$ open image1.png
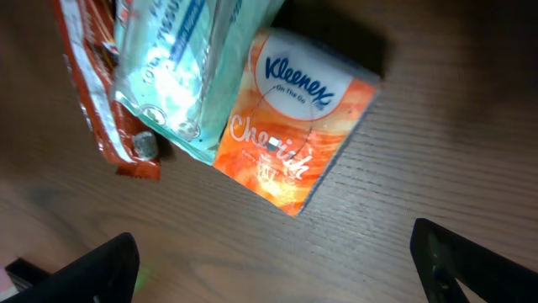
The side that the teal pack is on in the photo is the left.
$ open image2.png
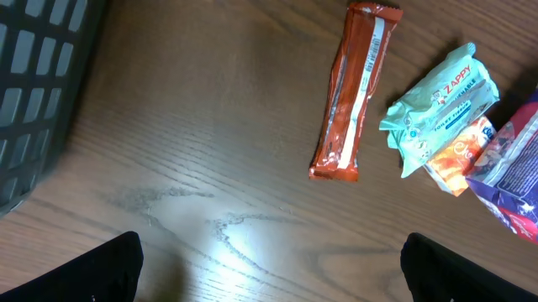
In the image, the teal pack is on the right.
